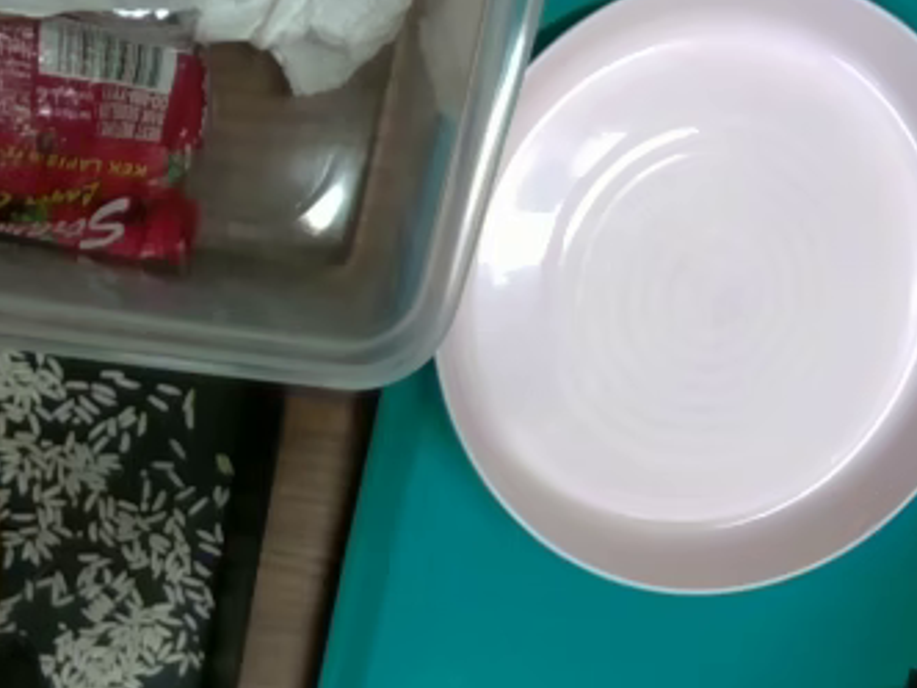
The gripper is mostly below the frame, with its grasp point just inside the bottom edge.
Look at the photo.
How much does the wrist need to advance for the fingertips to be even with the red wrapper @ (20,120)?
=> about 15.9 centimetres
I'm trying to aim at the red wrapper @ (20,120) — tell me the sideways and up/down shift.
=> left 11.6 centimetres and up 2.9 centimetres
